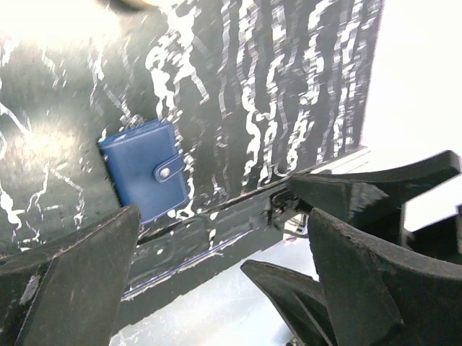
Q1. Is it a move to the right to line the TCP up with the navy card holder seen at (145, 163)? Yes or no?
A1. No.

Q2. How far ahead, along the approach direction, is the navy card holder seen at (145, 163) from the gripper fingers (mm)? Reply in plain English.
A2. Estimated 122 millimeters.

